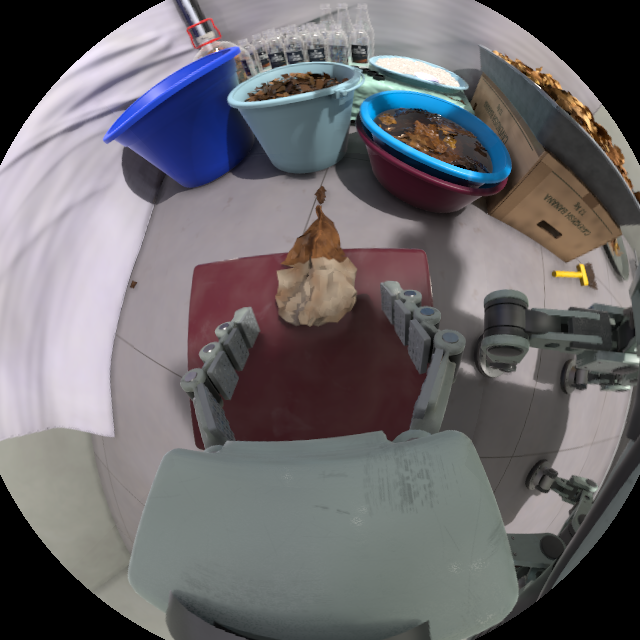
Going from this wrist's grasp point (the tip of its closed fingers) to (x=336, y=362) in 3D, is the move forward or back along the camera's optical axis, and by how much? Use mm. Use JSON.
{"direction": "forward", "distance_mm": 34}

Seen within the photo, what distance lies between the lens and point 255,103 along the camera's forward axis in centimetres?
20.4

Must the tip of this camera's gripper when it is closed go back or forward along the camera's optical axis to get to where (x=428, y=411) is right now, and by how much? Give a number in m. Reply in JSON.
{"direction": "back", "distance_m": 0.090}

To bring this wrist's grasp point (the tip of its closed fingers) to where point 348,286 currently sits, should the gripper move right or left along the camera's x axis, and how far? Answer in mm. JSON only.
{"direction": "right", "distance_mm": 25}

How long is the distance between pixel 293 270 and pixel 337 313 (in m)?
0.07

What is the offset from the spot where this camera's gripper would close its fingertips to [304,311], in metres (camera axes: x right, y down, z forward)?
(-0.008, -0.001, -0.001)

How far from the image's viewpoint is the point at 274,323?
19.4cm

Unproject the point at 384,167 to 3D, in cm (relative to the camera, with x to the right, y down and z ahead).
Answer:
(11.8, -27.8, 31.0)

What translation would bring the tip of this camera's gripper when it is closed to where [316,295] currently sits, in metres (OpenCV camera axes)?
(0.000, -0.014, 0.013)

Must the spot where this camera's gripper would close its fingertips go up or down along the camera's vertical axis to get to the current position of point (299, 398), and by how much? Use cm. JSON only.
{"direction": "down", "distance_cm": 7.5}

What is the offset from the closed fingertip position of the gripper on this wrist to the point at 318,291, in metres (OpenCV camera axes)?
(0.001, -0.017, 0.016)

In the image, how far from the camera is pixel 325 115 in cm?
25.3

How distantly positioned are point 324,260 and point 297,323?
0.06 meters

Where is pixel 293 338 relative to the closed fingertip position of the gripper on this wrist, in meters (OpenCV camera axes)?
(-0.021, 0.021, 0.041)

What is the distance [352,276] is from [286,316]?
6.8 cm

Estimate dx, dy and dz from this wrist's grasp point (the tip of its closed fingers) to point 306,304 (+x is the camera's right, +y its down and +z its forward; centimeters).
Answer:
(-0.7, -0.7, 0.6)

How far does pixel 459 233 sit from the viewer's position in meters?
0.36

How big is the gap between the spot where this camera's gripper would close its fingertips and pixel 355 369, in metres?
0.07

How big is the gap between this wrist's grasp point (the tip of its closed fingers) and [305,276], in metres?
0.06

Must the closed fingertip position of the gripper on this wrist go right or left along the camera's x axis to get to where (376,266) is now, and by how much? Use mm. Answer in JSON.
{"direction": "right", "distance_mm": 55}
